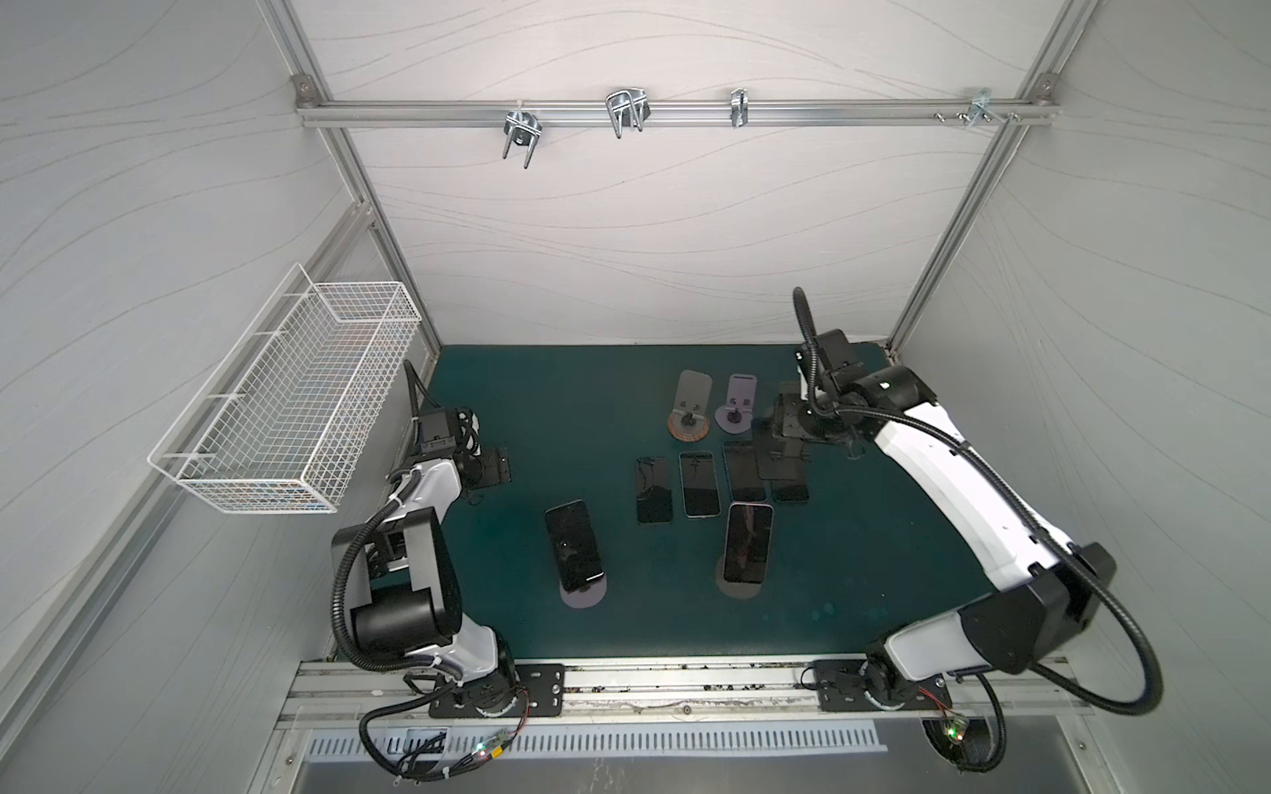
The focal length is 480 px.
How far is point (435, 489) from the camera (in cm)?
58.3
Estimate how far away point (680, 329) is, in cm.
125.2
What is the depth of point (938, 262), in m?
1.067
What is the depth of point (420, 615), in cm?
44.9
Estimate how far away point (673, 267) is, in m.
1.110
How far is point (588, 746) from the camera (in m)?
0.710
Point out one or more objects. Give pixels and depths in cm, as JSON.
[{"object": "phone on lilac stand", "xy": [746, 480], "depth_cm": 99.7}, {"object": "front right dark phone", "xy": [653, 489], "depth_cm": 97.9}, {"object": "front middle grey stand", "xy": [734, 589], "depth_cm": 85.6}, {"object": "phone on wooden stand", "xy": [702, 494], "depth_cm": 96.8}, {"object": "front left phone", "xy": [579, 558], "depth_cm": 78.3}, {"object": "front middle phone", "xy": [748, 535], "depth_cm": 78.9}]
